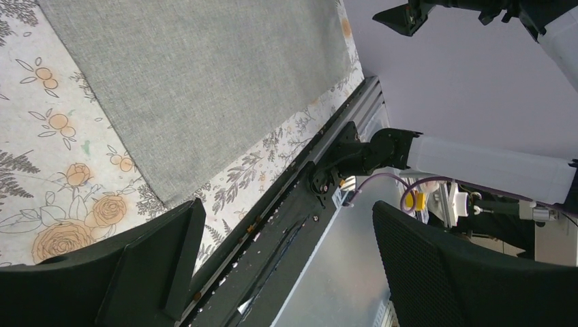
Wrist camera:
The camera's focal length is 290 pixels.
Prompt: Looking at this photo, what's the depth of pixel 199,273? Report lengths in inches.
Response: 12.9

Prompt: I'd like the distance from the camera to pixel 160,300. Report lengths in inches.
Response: 3.9

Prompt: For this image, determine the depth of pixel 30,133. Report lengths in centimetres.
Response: 21.5

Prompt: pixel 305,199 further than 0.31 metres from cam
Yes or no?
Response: Yes

